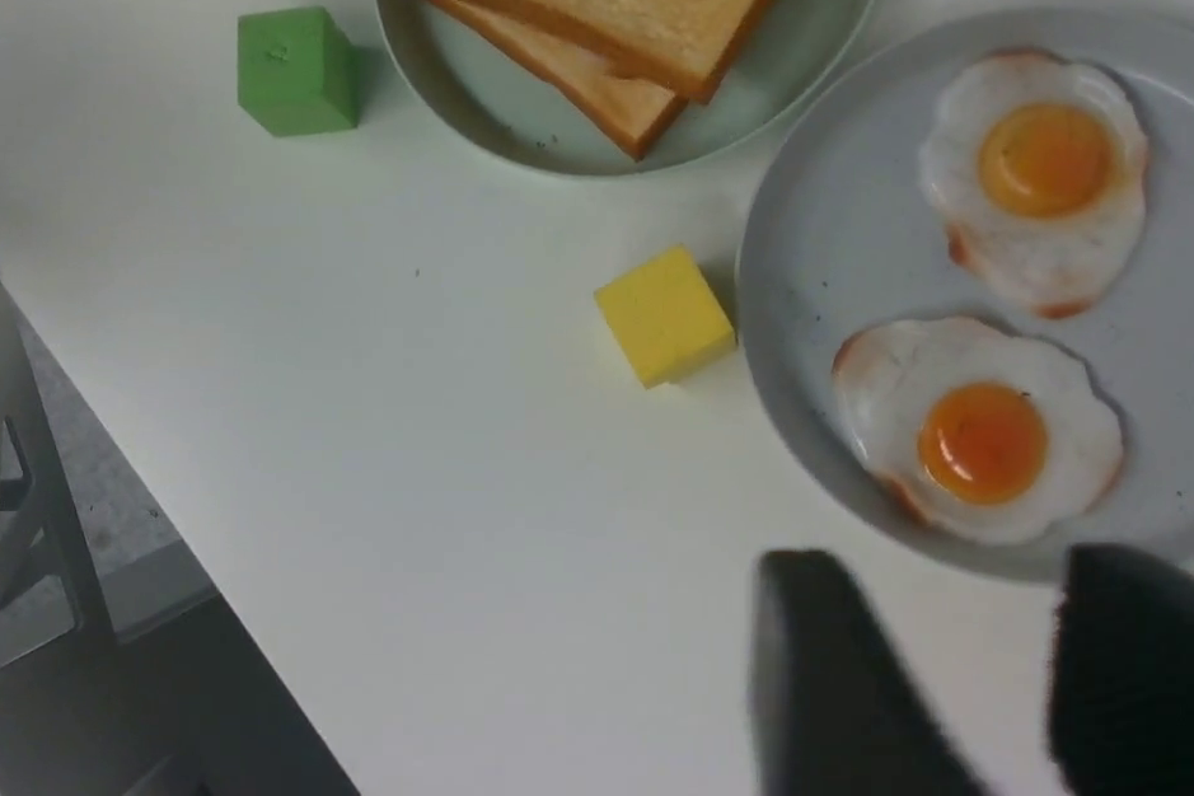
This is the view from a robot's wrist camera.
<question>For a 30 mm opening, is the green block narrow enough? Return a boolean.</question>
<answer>false</answer>
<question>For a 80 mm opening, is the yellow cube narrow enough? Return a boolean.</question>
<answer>true</answer>
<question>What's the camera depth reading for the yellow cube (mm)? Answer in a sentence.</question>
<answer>Measured from the camera, the yellow cube is 384 mm away.</answer>
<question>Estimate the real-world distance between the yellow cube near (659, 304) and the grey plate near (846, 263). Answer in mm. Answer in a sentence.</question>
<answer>distance from the yellow cube near (659, 304) to the grey plate near (846, 263) is roughly 73 mm</answer>
